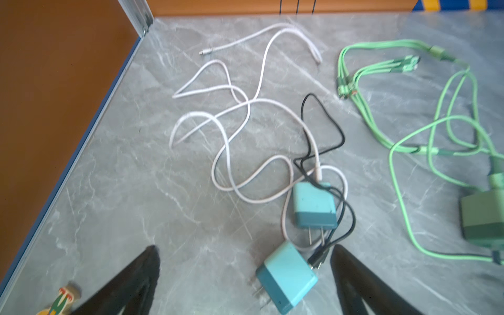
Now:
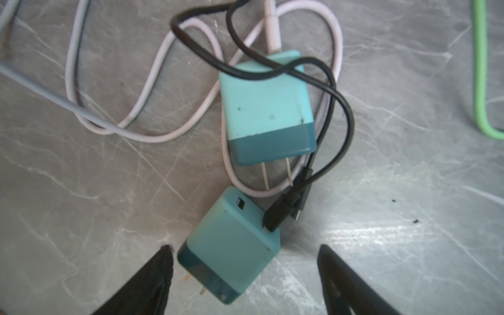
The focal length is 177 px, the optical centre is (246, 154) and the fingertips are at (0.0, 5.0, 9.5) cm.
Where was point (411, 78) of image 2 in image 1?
[378, 210]
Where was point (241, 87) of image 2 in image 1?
[305, 190]
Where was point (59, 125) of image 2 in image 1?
[196, 177]
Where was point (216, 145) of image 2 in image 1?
[279, 213]
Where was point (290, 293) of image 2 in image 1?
out of view
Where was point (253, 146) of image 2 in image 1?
[307, 217]
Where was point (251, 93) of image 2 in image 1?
[309, 193]
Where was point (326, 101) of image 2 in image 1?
[341, 206]
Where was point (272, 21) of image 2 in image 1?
[319, 169]
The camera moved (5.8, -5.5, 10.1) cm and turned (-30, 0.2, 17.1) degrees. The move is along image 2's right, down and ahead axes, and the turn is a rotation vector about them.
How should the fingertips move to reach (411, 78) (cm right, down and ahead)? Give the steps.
Same point in image 1: (378, 210)
Lens distortion: small
With the camera's turn undone = (378, 210) rotated by (30, -0.2, -17.1) degrees = (378, 73)
Parallax in x = 378 - 411 = -33 px
Pixels from centre = 378 - 246 = 132 px
Depth = (focal length × move right - pixels from centre × move ahead) / parallax = (177 × 5.8 - 132 × 10.1) / (-33) = (1026.6 - 1333.2) / (-33) = -306.6 / (-33) = 9.3 cm
Right of the camera ≈ 8.7 cm
Down from the camera ≈ -3.8 cm
From the fingertips = (right, down, depth) - fingertips = (8.7, -3.8, 9.3) - (0.0, 5.0, 9.5) = (8.7, -8.8, -0.2) cm
Between the fingers? no
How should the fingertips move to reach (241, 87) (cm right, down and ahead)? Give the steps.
Same point in image 1: (305, 190)
Lens distortion: small
With the camera's turn undone = (305, 190) rotated by (30, -0.2, -17.1) degrees = (302, 75)
Parallax in x = 302 - 241 = 61 px
Pixels from centre = 302 - 246 = 56 px
Depth = (focal length × move right - pixels from centre × move ahead) / parallax = (177 × 5.8 - 56 × 10.1) / 61 = (1026.6 - 565.6) / 61 = 461 / 61 = 7.6 cm
Right of the camera ≈ -0.2 cm
Down from the camera ≈ -2.7 cm
From the fingertips = (right, down, depth) - fingertips = (-0.2, -2.7, 7.6) - (0.0, 5.0, 9.5) = (-0.2, -7.7, -1.9) cm
Between the fingers? no
